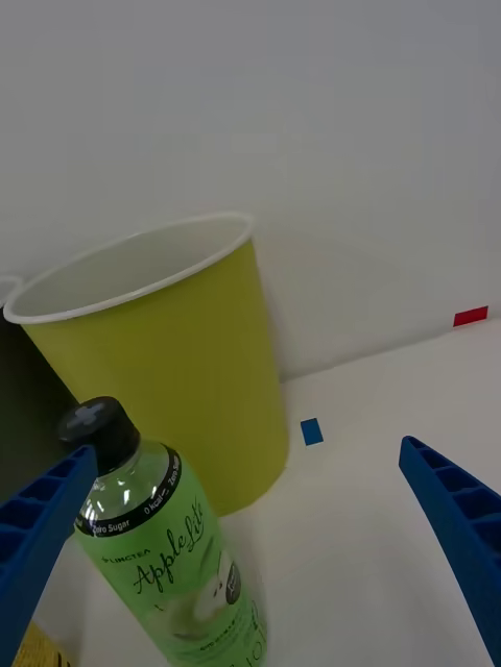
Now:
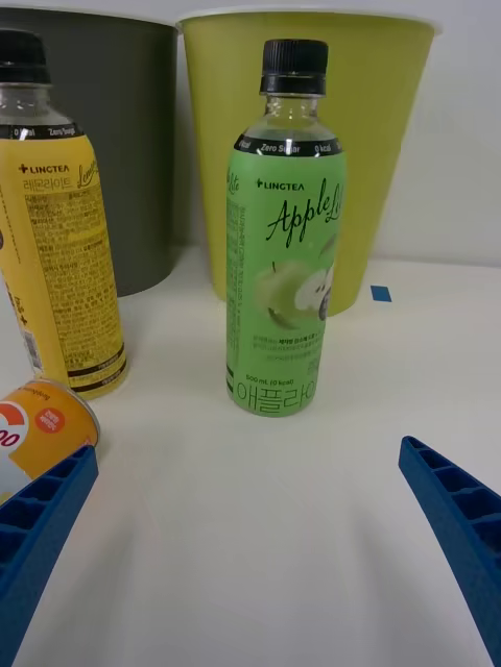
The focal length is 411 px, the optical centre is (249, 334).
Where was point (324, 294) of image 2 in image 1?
[224, 587]
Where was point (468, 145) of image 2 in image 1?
[335, 261]
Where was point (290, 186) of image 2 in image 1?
[135, 555]
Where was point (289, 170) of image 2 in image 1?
[128, 543]
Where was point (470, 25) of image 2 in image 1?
[287, 176]
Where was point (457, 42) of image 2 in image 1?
[283, 190]
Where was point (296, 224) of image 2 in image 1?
[160, 575]
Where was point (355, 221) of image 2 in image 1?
[250, 411]
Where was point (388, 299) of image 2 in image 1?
[319, 437]
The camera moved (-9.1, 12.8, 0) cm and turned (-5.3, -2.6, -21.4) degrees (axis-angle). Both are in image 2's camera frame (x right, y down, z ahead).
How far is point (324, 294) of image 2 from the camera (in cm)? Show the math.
Match in image 1: (224, 587)
Lens distortion: small
Without the rotation = (224, 587) rotated by (5.3, 2.6, 21.4) degrees = (164, 515)
Parallax in y = 515 − 294 = 221 px
Pixels from centre = 515 − 334 = 181 px
Depth = (focal length × move down − pixels from centre × move ahead) ÷ parallax = (411 × 12.8 − 181 × 0) ÷ 221 = (5260.8 − 0) ÷ 221 = 5260.8 ÷ 221 = 23.8 cm
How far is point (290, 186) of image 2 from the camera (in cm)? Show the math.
Match in image 1: (135, 555)
Lens distortion: small
Without the rotation = (135, 555) rotated by (5.3, 2.6, 21.4) degrees = (97, 457)
Parallax in y = 457 − 186 = 271 px
Pixels from centre = 457 − 334 = 123 px
Depth = (focal length × move down − pixels from centre × move ahead) ÷ parallax = (411 × 12.8 − 123 × 0) ÷ 271 = (5260.8 − 0) ÷ 271 = 5260.8 ÷ 271 = 19.4 cm
